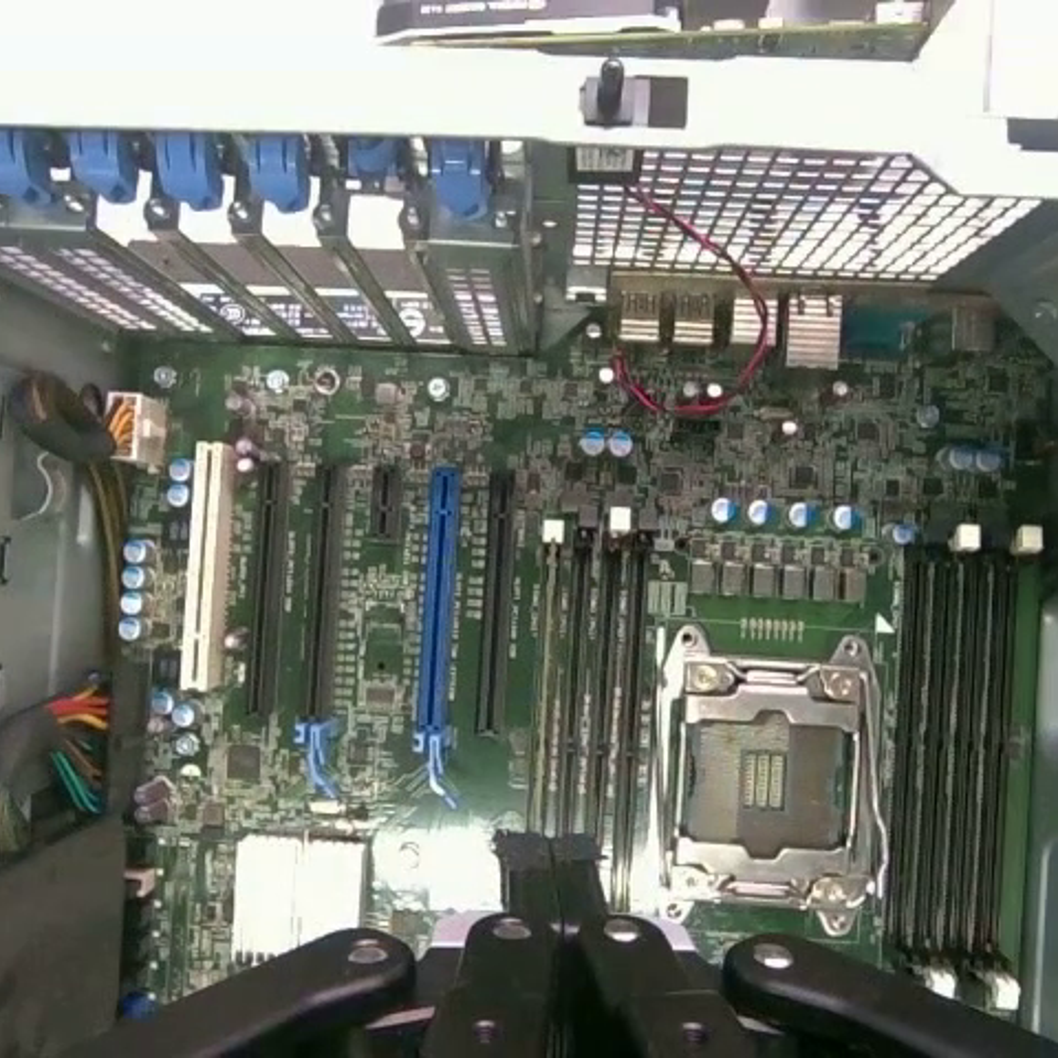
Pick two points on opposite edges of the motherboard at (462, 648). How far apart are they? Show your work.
True span ~ 31.8 cm
Edge pixels: (126, 645), (1032, 655)
Apparent span = sqrt((1032 - 126)**2 + (655 - 645)**2) = 906 px
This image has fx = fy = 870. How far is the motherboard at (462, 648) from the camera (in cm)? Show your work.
Distance from the camera = focal length * true span / apparent span = 870 * 31.8 / 906 = 30.5 cm
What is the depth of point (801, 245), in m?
0.243
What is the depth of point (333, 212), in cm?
20.3
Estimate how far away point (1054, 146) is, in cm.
17.0
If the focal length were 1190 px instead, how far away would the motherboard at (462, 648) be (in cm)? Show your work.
Distance from the camera = focal length * true span / apparent span = 1190 * 31.8 / 906 = 41.8 cm
